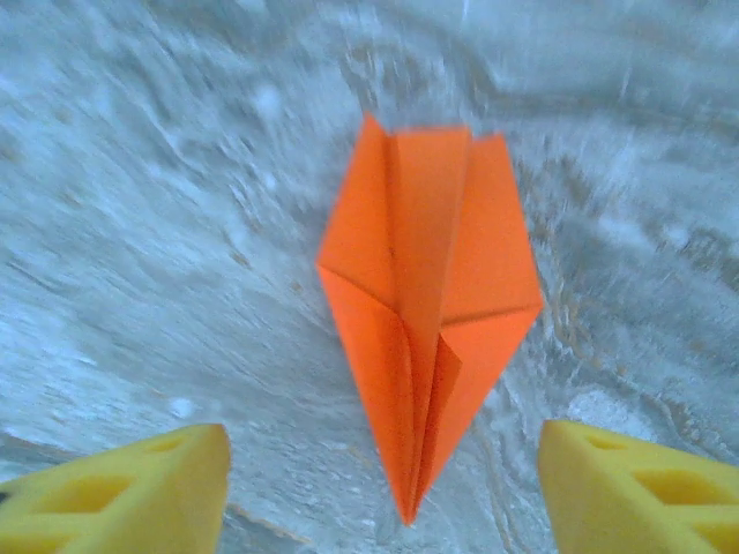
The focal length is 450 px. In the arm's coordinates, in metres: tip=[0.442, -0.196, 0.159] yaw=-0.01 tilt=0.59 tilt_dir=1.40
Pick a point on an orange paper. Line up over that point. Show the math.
Orange paper: at (427, 270)
Going straight down, the gripper lands at: (353, 384)
Error right in the picture ≈ 0.036 m
Error up in the picture ≈ 0.055 m
Picture right, in the arm's axes = (cos(yaw), sin(yaw)) = (cos(-0.01), sin(-0.01)) = (1.000, -0.010)
Picture up, in the arm's axes = (-sin(yaw), cos(yaw)) = (0.010, 1.000)
Move = error right · picture right + error up · picture up = 0.036 · (1.000, -0.010) + 0.055 · (0.010, 1.000) = (0.037, 0.055) m
New position = tip + move = (0.442, -0.196) + (0.037, 0.055) = (0.479, -0.141) m
Distance to move = √(0.037² + 0.055²) = 0.066 m
Lined up already (within 0.02 m)? 0.066 ≥ 0.02, so no
